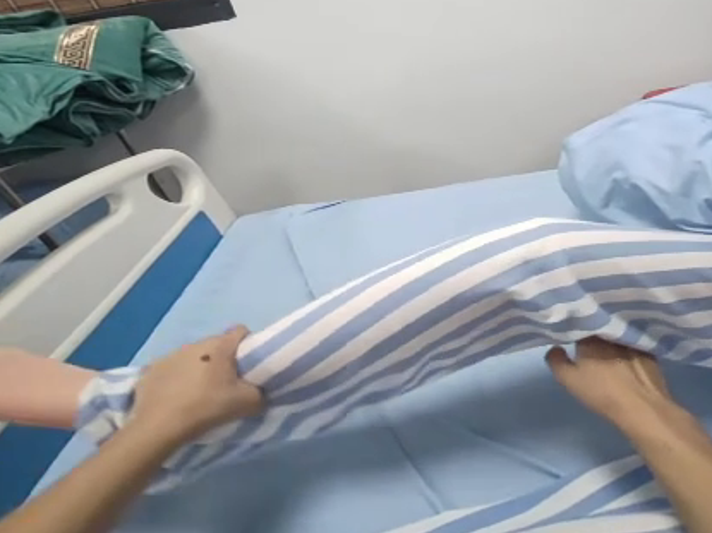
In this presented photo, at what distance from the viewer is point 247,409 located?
461 mm

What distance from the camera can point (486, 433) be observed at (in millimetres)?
571

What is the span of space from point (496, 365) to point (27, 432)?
485mm

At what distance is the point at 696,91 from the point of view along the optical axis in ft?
1.848

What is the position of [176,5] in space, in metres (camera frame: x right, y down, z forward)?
(-0.459, -0.877, 1.270)

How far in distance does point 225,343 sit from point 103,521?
0.520ft

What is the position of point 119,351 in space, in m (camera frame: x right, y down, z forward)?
(-0.304, 0.134, 0.806)

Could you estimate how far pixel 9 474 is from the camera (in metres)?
0.608

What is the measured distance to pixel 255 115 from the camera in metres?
1.643

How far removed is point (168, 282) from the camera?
0.930 metres

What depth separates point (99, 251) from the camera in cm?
77.0

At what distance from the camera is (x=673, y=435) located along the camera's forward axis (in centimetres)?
36.3

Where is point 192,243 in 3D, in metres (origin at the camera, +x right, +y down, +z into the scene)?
(-0.280, -0.067, 0.999)

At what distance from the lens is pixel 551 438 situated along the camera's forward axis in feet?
1.774

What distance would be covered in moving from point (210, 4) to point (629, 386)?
55.16 inches
